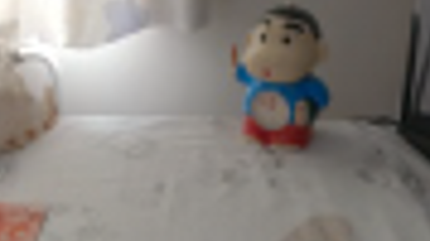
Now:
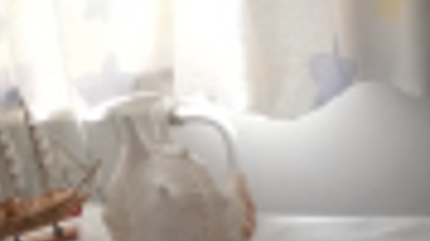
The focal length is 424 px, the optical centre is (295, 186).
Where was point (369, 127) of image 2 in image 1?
[159, 62]
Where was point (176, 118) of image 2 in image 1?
[18, 56]
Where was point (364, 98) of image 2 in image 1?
[155, 39]
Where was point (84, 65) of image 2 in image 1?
out of view
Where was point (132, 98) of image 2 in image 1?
out of view
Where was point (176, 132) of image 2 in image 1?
[17, 68]
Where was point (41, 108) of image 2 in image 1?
out of view
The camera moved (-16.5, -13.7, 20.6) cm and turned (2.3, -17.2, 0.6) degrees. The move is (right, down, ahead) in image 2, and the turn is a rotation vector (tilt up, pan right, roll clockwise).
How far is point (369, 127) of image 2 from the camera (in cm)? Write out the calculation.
In image 1: (159, 62)
Lens distortion: too large to triangulate
Estimated depth ≈ 76.4 cm
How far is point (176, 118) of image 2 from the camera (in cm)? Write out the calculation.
In image 1: (18, 56)
Lens distortion: too large to triangulate
Estimated depth ≈ 76.5 cm
